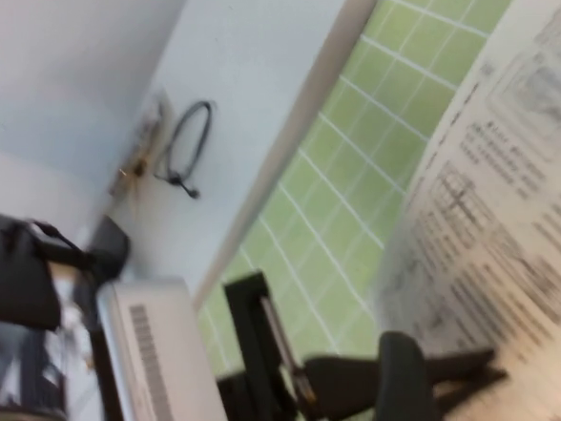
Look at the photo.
Query: From the camera's point of view, which is nearer: the spot at (x=167, y=305) or the spot at (x=139, y=109)?
Result: spot at (x=167, y=305)
Query: If you measured from the camera, would the spot at (x=175, y=220) or the spot at (x=28, y=205) be closer?
Result: spot at (x=175, y=220)
Query: what depth is the spot at (x=369, y=238) at
Report lengths in cm. Roughly is fine.
Result: 45
